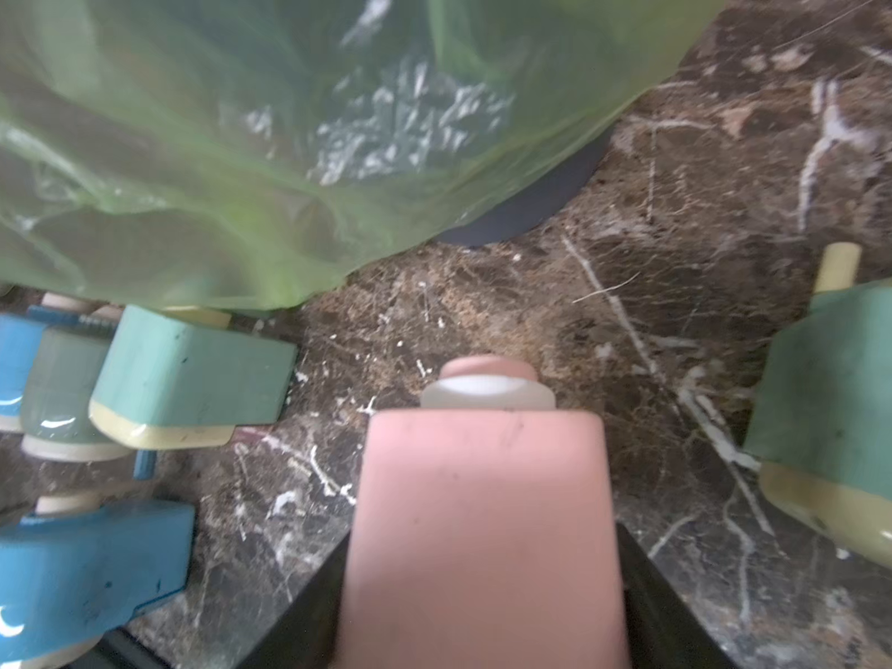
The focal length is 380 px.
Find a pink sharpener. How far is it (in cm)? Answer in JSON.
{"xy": [486, 508], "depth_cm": 7.0}
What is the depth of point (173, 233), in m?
0.112
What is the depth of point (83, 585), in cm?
20.4
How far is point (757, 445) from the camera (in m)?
0.142
